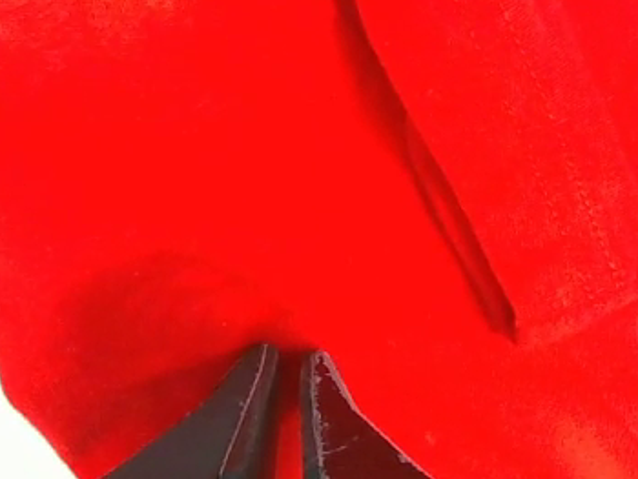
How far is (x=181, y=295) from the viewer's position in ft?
0.457

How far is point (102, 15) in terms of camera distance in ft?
0.413

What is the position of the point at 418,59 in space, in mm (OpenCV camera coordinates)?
(19, -34, 135)

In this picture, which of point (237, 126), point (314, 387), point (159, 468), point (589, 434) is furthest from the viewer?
point (589, 434)

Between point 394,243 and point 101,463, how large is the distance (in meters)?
0.074

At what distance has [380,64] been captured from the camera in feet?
0.466

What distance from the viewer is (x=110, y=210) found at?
0.131 meters

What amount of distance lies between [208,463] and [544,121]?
9.1 cm

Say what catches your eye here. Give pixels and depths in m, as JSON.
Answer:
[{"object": "red t-shirt", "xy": [281, 75], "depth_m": 0.137}]

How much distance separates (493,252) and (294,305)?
1.63 inches

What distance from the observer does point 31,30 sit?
0.123m

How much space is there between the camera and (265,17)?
13.4 centimetres

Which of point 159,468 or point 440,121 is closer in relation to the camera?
point 159,468

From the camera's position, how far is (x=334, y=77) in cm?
14.0

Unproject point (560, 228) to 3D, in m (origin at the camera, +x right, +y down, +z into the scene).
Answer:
(0.048, -0.002, 0.140)

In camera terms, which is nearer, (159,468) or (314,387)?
(159,468)

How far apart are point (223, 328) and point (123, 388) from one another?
0.023 m

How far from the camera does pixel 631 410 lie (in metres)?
0.176
